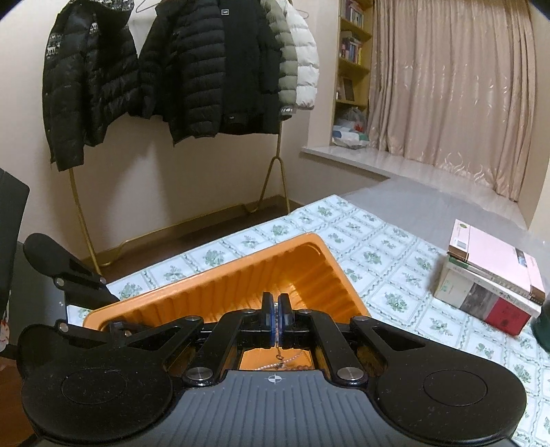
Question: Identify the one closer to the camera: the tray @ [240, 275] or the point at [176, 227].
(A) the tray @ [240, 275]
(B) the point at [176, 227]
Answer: A

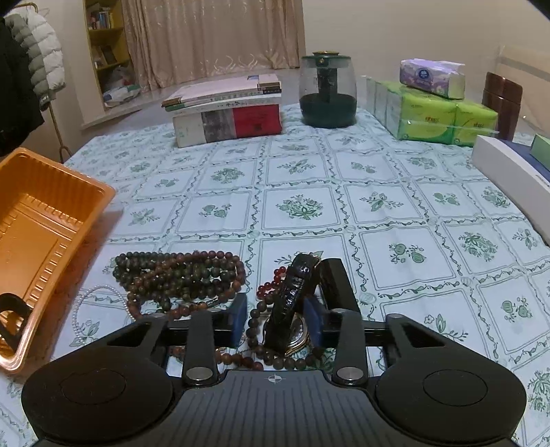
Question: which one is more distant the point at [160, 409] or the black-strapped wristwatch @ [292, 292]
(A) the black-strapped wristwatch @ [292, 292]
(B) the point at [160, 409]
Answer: A

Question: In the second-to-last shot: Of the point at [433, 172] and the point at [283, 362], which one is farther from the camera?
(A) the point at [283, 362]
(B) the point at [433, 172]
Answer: B

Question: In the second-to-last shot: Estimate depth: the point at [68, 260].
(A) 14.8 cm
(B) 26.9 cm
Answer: A

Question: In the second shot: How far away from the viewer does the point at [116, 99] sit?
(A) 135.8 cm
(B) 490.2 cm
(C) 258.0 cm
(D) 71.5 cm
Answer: A

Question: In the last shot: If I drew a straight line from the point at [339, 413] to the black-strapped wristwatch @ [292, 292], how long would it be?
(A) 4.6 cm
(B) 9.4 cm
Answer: B

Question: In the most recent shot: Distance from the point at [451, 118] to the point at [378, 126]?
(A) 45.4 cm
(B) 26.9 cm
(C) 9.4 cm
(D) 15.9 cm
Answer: D

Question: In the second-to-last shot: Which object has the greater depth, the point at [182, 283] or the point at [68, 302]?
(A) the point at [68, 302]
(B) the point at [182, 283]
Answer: B

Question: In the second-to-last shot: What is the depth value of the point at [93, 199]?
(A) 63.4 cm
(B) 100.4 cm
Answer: B

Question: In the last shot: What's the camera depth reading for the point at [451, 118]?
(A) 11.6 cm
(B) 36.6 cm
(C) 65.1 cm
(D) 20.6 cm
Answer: B

